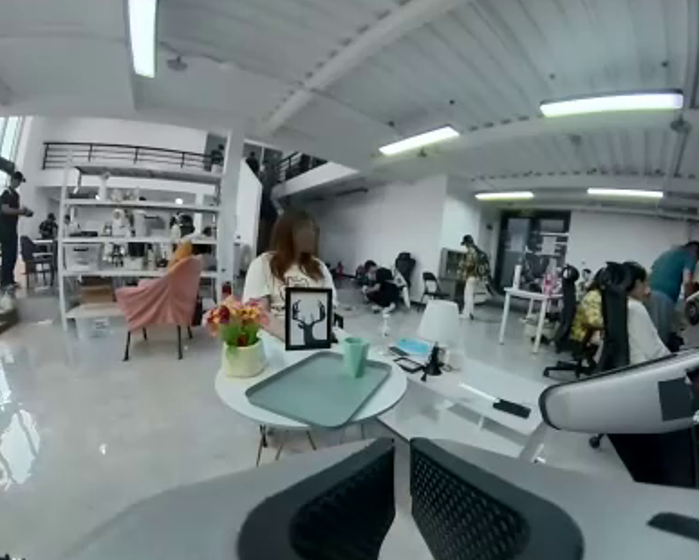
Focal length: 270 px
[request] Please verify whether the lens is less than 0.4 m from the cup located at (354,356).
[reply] No
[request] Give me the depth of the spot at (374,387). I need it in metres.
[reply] 0.61
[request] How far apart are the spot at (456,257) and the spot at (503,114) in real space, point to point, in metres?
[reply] 2.90
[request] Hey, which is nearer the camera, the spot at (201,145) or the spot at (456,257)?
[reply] spot at (201,145)
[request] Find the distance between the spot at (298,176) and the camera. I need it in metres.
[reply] 6.43
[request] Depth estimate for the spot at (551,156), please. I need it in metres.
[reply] 3.41
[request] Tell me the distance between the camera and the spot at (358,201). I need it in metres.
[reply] 6.34
